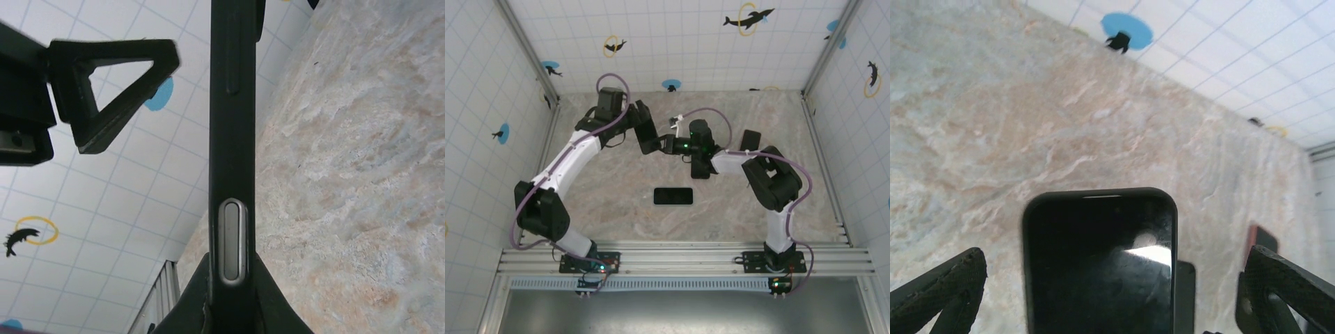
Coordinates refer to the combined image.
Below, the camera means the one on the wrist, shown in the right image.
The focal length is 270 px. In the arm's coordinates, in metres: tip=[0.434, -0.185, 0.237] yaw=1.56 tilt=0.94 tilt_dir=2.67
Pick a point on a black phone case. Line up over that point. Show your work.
Black phone case: pixel (1025, 229)
Going straight down, the gripper lands at: (1075, 262)
Error right in the picture: about -0.023 m
Error up in the picture: about 0.014 m
Picture right, in the arm's axes = (cos(yaw), sin(yaw)) = (cos(1.56), sin(1.56)) = (0.011, 1.000)
Picture up, in the arm's axes = (-sin(yaw), cos(yaw)) = (-1.000, 0.011)
Move = error right * picture right + error up * picture up = -0.023 * (0.011, 1.000) + 0.014 * (-1.000, 0.011) = (-0.014, -0.023) m
Target = tip + move = (0.434, -0.185) + (-0.014, -0.023) = (0.420, -0.208) m
Length of the move = sqrt((-0.014)^2 + (-0.023)^2) = 0.027 m
Lined up before the move (within 0.02 m)? 0.027 >= 0.02, so no
